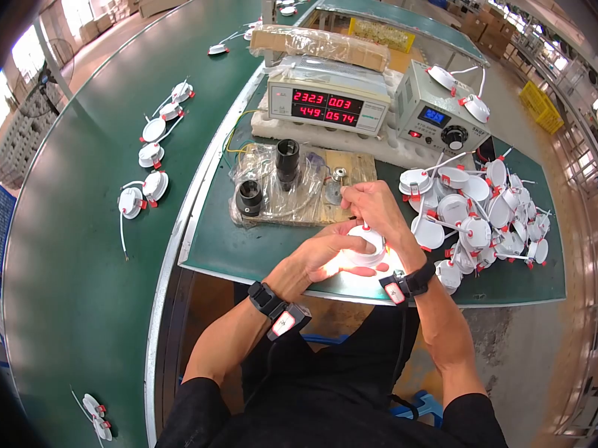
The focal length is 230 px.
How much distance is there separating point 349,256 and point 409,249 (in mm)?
94

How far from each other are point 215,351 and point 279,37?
59.5 centimetres

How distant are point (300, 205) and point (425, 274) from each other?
239 millimetres

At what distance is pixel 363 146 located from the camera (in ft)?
1.46

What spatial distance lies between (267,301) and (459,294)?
1.282 feet

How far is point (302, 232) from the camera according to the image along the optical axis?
16.47 inches

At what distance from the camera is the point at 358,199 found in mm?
348

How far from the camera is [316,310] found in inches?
44.04

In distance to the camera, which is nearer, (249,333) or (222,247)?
(249,333)

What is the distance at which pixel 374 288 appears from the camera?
38.2cm

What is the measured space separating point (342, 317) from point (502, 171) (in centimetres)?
96.3

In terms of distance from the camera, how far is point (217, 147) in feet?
1.56

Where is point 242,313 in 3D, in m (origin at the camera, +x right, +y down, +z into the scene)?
(-0.085, 0.133, 0.318)

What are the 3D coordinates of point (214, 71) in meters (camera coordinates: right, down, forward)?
(-0.331, -0.567, 0.679)

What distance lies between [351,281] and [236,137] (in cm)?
39.5

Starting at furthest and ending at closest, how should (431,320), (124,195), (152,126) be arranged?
(152,126) > (124,195) > (431,320)

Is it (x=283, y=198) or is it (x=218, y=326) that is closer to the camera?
(x=218, y=326)

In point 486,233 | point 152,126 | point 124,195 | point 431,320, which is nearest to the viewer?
point 431,320

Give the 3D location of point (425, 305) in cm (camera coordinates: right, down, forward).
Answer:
(18.9, 12.5, 29.4)

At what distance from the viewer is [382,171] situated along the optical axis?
1.529ft

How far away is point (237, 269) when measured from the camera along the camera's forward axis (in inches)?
15.21

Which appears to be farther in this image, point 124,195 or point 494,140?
point 494,140

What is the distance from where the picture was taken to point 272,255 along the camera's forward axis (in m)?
0.40
